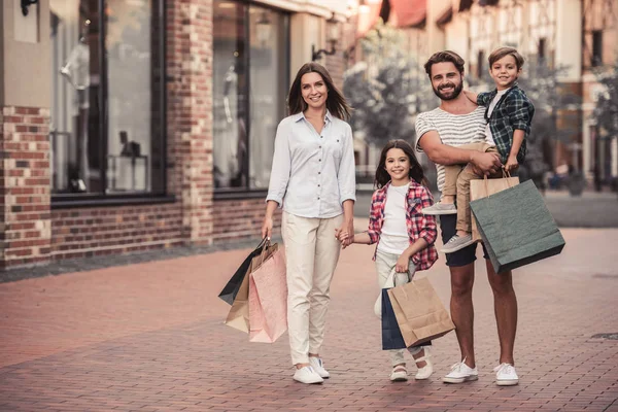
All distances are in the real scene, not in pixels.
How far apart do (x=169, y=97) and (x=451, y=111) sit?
36.1ft

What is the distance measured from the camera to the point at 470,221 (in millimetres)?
6566

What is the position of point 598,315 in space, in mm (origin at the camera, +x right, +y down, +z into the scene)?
(2431, 920, 10164)

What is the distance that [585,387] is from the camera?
673 cm

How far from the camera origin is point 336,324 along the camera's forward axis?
9.55 metres

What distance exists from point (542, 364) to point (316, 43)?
13.9m

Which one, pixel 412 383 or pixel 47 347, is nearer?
pixel 412 383

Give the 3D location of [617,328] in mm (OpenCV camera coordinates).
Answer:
(2380, 942, 9352)

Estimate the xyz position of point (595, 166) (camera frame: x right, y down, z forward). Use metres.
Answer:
(15.12, -2.09, 63.91)

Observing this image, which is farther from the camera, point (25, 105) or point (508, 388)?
point (25, 105)

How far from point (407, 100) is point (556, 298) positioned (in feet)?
173

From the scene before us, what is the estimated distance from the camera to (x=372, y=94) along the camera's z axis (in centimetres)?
6400

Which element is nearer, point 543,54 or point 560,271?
point 560,271

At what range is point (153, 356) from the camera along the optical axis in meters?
7.95

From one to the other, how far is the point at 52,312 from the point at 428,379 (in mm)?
4269

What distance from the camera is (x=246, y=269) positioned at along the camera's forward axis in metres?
7.12

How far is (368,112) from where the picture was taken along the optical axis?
2482 inches

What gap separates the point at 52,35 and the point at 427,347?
31.1ft

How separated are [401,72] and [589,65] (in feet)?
35.5

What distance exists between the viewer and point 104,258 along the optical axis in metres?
15.4

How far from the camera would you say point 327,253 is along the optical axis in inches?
280

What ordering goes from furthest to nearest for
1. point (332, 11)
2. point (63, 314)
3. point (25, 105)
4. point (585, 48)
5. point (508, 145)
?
point (585, 48) > point (332, 11) > point (25, 105) > point (63, 314) > point (508, 145)

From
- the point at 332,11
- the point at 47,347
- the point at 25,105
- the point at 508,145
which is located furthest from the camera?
the point at 332,11
